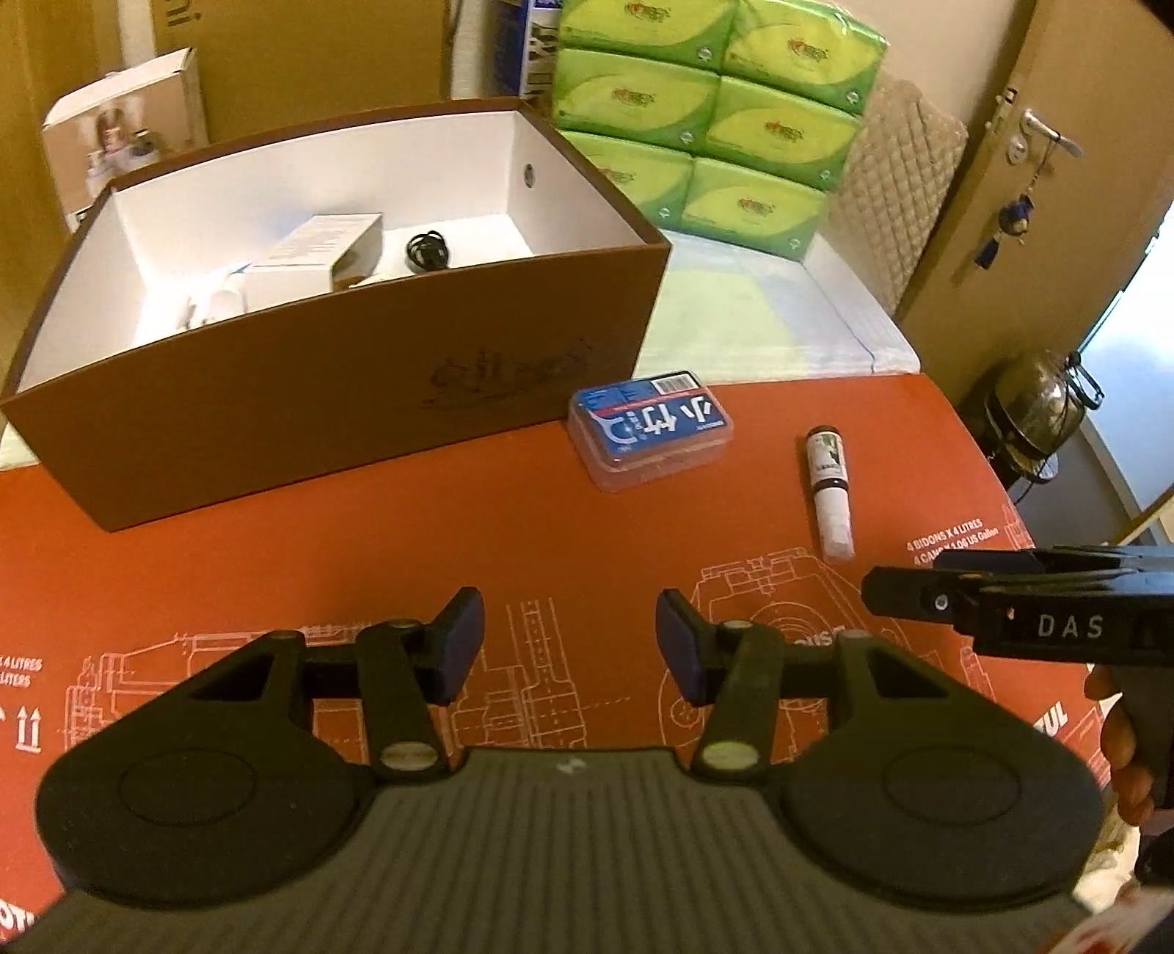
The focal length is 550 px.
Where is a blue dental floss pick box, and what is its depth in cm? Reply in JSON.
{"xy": [633, 432], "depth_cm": 29.2}
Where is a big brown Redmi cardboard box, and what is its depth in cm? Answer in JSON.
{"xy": [540, 310], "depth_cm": 24.8}
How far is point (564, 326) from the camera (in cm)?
26.4
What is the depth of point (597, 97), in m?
0.379
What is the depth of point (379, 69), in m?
0.394
